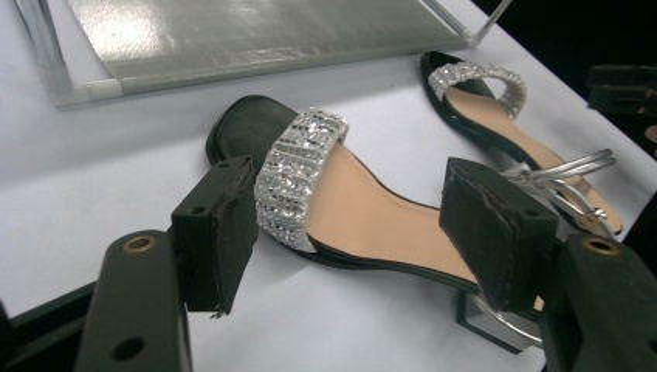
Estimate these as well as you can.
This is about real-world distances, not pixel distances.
dist the spot at pixel 158,61 to the spot at pixel 282,50?
About 104 millimetres.
dist the spot at pixel 313,213 to the spot at pixel 515,44?
About 530 millimetres.
dist the spot at pixel 468,65 to the spot at pixel 240,196?
About 307 millimetres.
Is the spot at pixel 158,61 set back farther from the camera than the spot at pixel 515,44? Reply YES or NO.
NO.
Order the spot at pixel 574,213 and the spot at pixel 240,196 by distance to the camera: which is closest?
The spot at pixel 240,196.
How far away from the viewer does the spot at pixel 313,213 sit?
About 190 millimetres.
what depth is the spot at pixel 468,65 at
About 323 millimetres.
How far is the spot at pixel 282,50 from me, looking through this camera?
About 295 millimetres.
